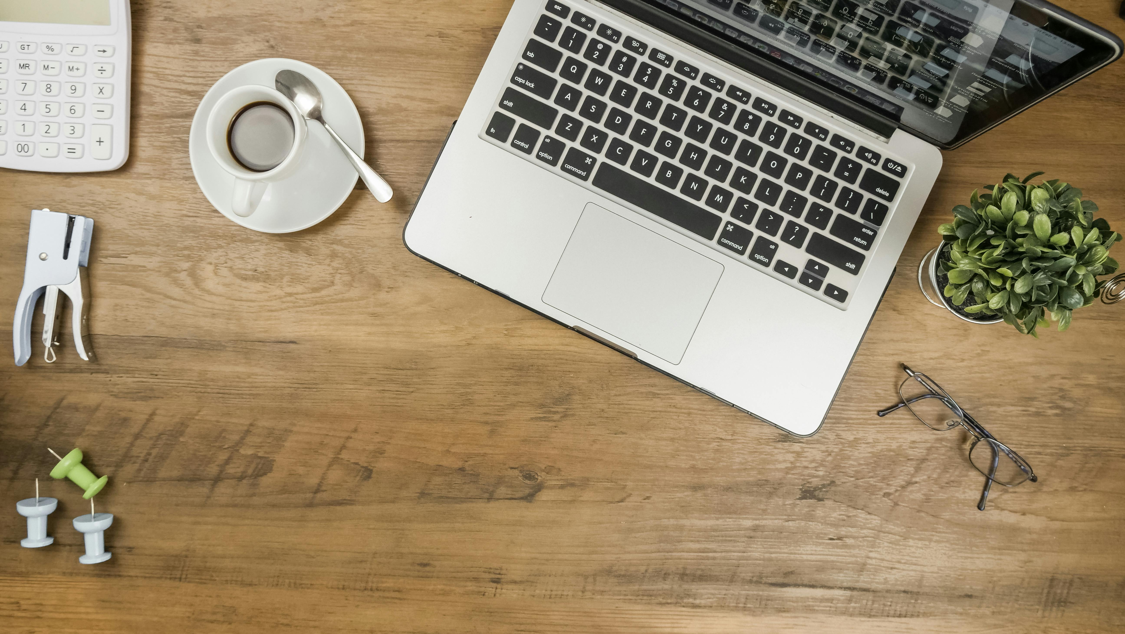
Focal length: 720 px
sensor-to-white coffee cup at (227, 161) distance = 18 in
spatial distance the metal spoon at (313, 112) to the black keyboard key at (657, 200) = 10 in
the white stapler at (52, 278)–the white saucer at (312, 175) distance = 8 in
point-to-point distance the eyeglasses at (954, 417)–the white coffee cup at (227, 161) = 21 in
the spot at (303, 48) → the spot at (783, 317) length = 16 in
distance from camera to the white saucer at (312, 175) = 20 in
